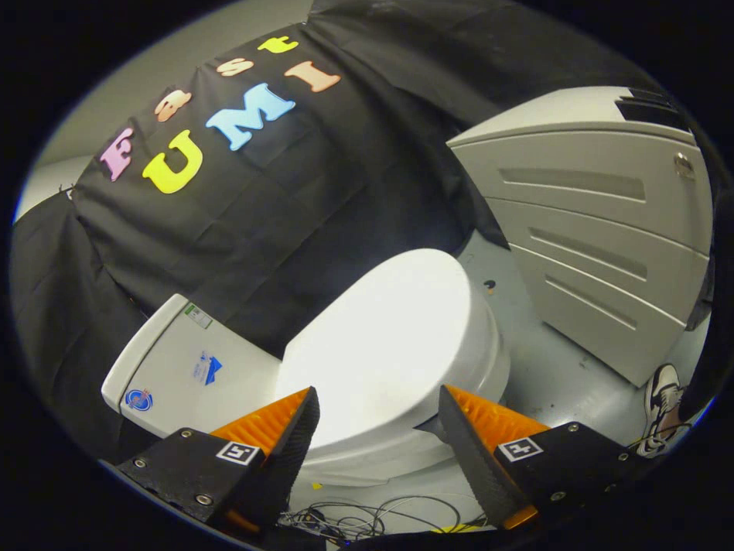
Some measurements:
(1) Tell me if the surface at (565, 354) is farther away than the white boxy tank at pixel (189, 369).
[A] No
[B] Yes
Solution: [B] Yes
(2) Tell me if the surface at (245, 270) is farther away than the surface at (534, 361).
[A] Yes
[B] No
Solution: [A] Yes
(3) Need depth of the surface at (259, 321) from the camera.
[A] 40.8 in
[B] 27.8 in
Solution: [A] 40.8 in
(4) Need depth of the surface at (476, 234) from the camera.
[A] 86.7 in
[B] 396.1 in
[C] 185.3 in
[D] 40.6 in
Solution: [D] 40.6 in
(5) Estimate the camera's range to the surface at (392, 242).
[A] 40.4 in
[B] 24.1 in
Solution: [A] 40.4 in
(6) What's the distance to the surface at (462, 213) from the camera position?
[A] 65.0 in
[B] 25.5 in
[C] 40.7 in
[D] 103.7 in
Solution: [C] 40.7 in
